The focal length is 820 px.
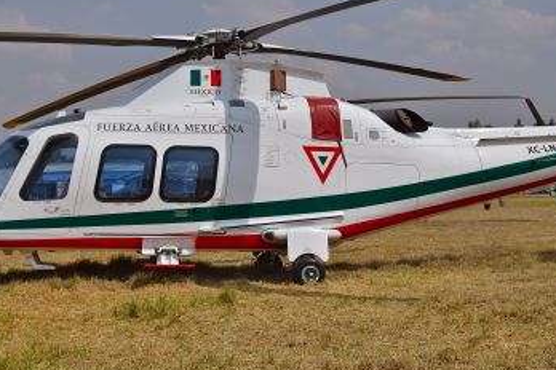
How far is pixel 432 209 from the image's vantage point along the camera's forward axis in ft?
41.2

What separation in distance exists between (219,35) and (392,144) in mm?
3087

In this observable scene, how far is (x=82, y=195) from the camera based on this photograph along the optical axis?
11.1 metres

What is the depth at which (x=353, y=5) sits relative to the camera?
9.31 m

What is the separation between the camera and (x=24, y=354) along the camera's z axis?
635cm

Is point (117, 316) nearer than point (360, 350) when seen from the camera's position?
No

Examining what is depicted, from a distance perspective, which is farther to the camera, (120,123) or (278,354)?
(120,123)

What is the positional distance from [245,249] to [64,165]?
9.11ft

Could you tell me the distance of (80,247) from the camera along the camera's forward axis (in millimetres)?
11160

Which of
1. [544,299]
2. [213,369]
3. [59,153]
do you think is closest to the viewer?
[213,369]

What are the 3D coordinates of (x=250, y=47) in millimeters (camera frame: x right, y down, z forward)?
(-393, -1950, 11492)

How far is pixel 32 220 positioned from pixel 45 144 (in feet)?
3.39

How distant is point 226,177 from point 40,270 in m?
3.02

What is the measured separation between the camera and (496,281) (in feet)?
35.4

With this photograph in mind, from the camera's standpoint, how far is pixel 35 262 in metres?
11.4

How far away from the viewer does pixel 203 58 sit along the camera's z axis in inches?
458

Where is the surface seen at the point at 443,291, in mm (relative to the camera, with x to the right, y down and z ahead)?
(1998, 1279, 9929)

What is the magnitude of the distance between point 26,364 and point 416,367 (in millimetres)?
2793

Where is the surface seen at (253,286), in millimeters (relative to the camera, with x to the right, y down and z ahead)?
(-323, 1330, 10890)

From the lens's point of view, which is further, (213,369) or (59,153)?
(59,153)

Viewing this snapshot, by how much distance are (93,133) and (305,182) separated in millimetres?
3052

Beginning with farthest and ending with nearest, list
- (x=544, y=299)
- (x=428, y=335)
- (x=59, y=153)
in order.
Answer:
(x=59, y=153)
(x=544, y=299)
(x=428, y=335)

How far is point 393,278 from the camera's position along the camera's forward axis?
11.5 m
